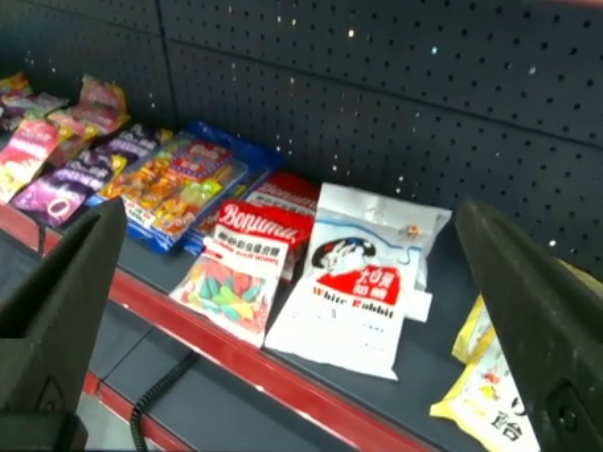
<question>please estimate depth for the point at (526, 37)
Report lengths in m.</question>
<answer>0.449</answer>
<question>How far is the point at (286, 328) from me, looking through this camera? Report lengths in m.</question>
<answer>0.480</answer>
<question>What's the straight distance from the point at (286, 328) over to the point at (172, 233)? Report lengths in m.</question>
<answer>0.194</answer>
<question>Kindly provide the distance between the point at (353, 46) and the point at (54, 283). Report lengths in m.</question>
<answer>0.511</answer>
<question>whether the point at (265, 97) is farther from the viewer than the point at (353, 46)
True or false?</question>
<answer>True.</answer>
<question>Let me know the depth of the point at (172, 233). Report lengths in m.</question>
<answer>0.549</answer>
